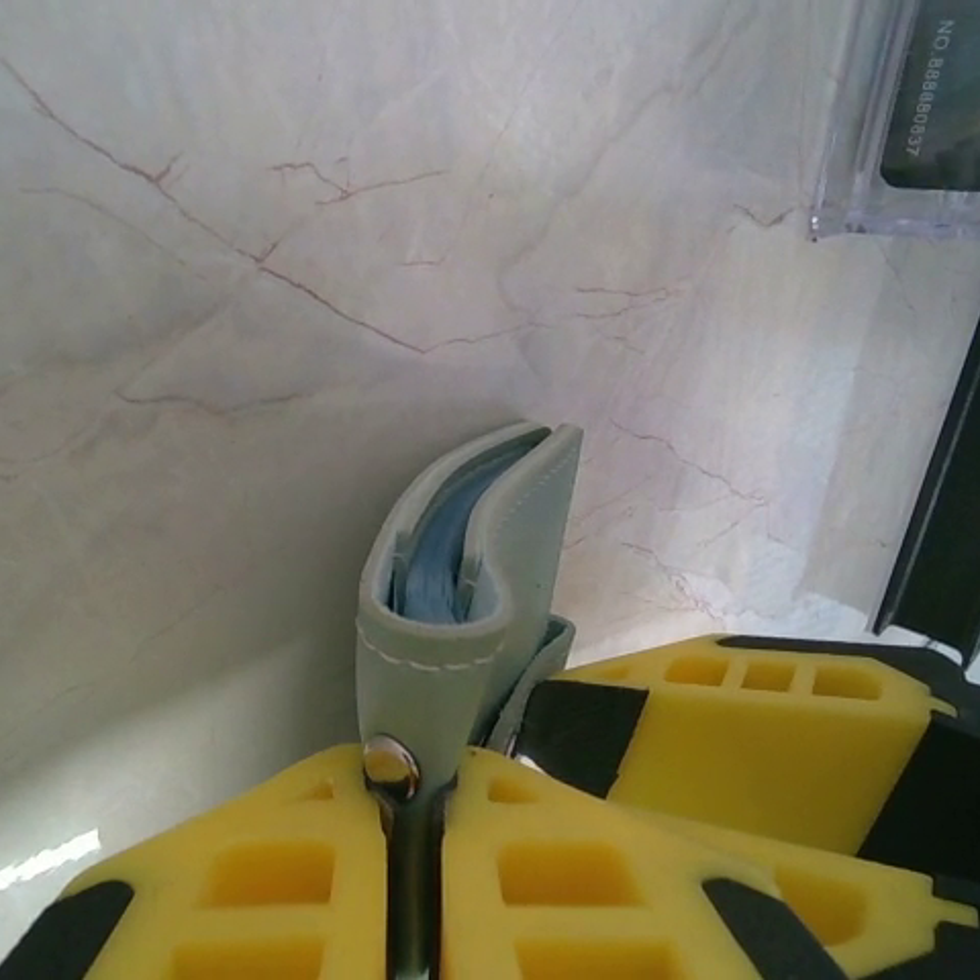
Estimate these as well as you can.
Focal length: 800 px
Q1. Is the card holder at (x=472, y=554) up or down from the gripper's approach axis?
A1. Up.

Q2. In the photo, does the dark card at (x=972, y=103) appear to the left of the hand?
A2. nope

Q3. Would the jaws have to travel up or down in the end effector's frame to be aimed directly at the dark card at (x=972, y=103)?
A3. Up.

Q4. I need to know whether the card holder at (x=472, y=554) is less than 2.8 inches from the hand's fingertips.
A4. yep

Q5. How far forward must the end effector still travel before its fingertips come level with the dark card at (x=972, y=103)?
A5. Approximately 5.1 inches.

